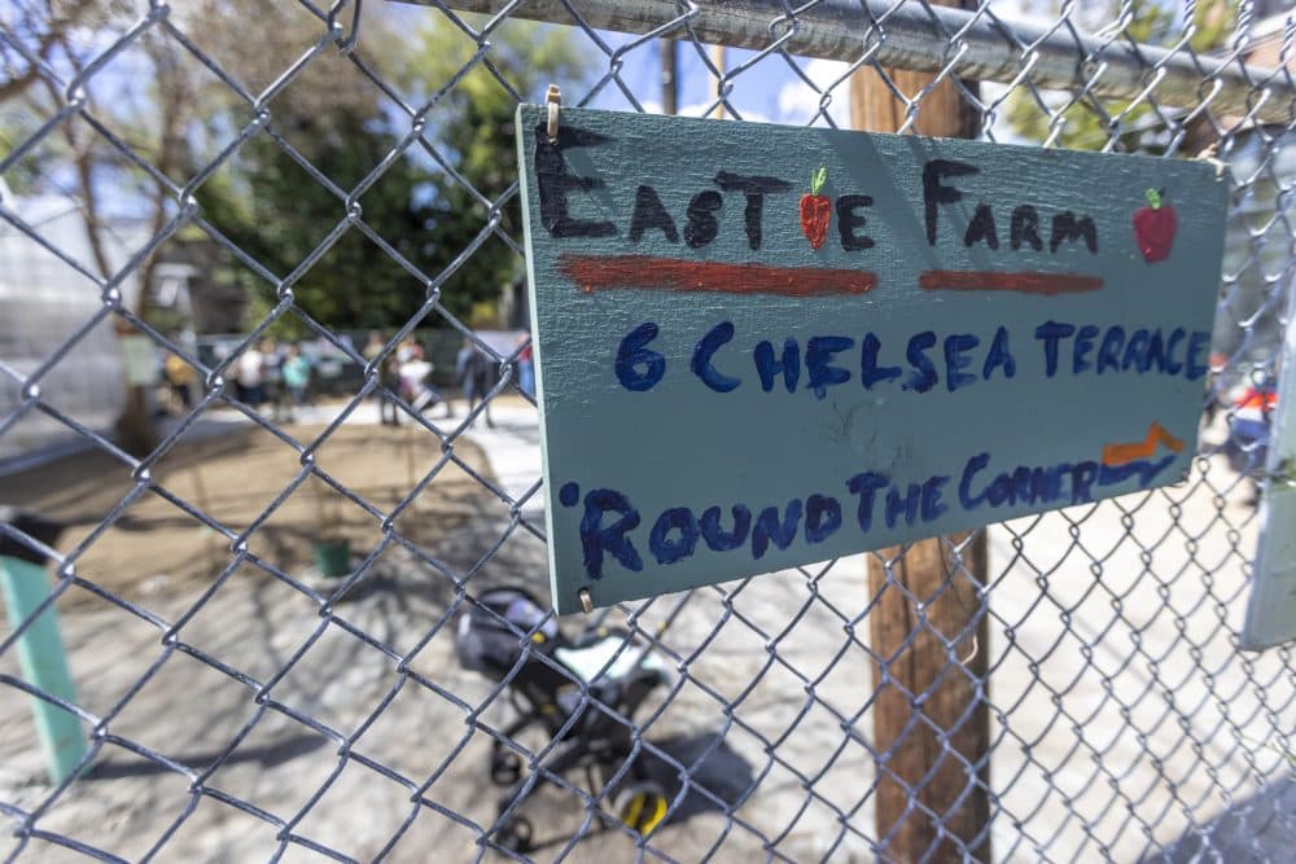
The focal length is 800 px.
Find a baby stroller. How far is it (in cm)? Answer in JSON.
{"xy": [561, 705], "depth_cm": 260.6}
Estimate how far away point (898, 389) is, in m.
1.21
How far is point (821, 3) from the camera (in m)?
1.20
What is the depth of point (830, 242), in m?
1.14
